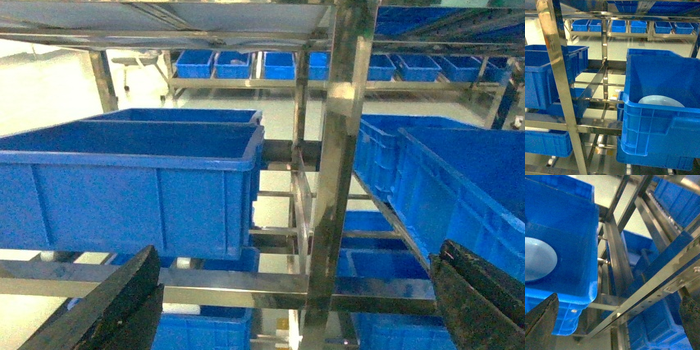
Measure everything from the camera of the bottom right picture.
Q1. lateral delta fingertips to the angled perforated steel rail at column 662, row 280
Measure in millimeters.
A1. 126 mm right

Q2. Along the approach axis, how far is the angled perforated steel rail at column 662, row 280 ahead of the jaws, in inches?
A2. Approx. 8.6 in

